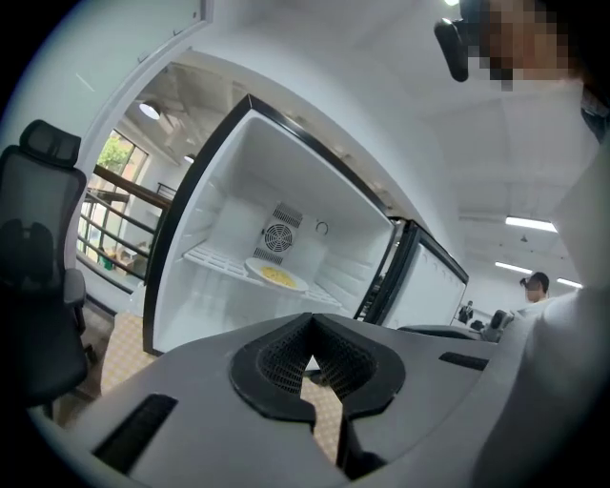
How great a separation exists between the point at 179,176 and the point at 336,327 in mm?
4635

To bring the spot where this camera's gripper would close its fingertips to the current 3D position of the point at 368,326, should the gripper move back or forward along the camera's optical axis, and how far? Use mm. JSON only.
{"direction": "back", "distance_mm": 28}

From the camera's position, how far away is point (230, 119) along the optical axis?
14.7cm

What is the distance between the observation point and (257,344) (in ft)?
0.212

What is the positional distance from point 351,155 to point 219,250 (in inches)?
60.31

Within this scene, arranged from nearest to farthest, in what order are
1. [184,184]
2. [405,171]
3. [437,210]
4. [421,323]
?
[184,184], [421,323], [405,171], [437,210]

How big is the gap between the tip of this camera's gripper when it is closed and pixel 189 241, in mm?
214

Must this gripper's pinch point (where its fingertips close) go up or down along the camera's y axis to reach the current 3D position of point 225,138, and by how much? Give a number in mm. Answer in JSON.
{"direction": "up", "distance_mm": 191}

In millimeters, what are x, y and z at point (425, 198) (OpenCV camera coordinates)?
(1740, -653, 1741)

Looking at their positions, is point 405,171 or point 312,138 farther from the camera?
point 405,171

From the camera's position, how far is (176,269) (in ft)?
0.558

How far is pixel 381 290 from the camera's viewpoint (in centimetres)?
29.3

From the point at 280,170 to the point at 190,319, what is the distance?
0.386 meters

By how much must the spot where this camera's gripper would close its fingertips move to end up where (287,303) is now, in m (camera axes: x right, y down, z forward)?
(-0.078, 0.154, 0.355)

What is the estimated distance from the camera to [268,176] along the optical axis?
1.124ft

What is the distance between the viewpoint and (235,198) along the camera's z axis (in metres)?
0.345

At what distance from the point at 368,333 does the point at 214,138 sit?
0.255 m

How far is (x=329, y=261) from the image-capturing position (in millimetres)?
456

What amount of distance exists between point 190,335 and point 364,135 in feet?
5.727

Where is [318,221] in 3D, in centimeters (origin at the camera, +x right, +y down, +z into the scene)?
(3.5, -6.9, 46.5)

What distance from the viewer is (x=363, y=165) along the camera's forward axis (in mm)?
1402

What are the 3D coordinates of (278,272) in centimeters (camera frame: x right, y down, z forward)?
(-6.8, 6.9, 32.9)

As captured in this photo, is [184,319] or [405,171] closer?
[184,319]

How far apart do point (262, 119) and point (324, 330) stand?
10.30 inches

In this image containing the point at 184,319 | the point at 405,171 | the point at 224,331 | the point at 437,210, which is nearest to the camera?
the point at 184,319

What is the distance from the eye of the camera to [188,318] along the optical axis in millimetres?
241

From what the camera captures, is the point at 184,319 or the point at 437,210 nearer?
the point at 184,319
